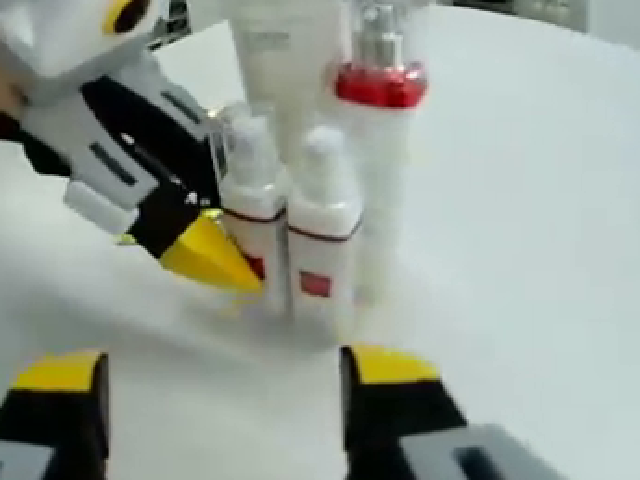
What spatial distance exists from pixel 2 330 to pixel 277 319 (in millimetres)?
187

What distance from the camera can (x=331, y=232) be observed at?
0.15 meters

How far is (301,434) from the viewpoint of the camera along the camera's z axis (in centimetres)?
16.9

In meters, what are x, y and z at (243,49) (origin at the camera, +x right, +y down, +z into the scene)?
(-0.033, -0.090, 0.165)

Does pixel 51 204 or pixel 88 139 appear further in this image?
pixel 51 204

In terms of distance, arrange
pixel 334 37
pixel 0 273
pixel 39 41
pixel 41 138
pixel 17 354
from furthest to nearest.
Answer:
pixel 0 273
pixel 17 354
pixel 334 37
pixel 41 138
pixel 39 41

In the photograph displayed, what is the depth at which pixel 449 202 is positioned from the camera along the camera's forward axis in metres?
0.29

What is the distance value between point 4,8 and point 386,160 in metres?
0.17

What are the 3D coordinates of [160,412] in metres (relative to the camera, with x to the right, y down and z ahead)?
(-0.075, 0.091, 0.173)

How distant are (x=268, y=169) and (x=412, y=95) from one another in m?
0.07

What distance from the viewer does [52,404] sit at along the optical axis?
0.07 m

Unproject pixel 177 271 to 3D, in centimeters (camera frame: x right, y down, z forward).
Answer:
(-6.1, 1.5, 15.9)

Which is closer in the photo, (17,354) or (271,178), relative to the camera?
(271,178)

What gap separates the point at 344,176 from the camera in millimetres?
145

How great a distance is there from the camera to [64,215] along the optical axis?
11.25 inches

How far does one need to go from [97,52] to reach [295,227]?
108mm

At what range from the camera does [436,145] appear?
352 millimetres

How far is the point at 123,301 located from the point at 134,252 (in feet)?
0.15

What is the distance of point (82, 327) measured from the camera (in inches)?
8.13

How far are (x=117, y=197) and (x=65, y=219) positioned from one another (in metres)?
0.20

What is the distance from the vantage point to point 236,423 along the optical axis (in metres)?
0.17

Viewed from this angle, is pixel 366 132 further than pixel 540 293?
No

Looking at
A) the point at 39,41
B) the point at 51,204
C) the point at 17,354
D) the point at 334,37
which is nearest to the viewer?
the point at 39,41
